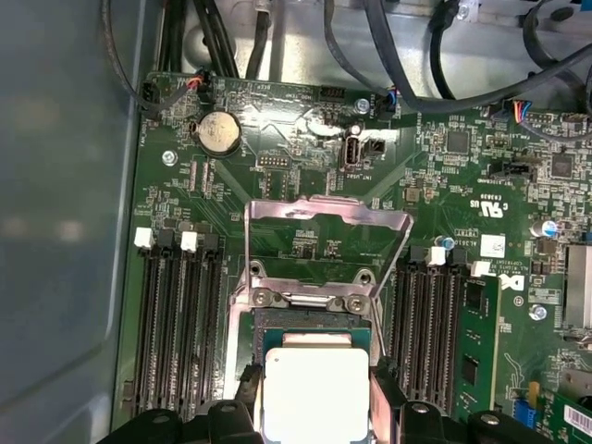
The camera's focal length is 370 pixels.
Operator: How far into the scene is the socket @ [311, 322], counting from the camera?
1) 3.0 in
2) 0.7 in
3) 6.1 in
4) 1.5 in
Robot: 3) 6.1 in
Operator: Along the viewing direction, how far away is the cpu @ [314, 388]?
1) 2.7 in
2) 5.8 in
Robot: 2) 5.8 in
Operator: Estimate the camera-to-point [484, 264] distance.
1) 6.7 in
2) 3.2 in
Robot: 1) 6.7 in
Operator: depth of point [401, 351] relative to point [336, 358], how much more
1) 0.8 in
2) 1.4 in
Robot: 2) 1.4 in
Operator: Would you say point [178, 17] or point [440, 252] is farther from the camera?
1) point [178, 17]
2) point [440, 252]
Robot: 1) point [178, 17]
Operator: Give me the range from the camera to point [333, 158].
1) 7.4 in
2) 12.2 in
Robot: 1) 7.4 in
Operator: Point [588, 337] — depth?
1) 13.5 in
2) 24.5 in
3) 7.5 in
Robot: 3) 7.5 in
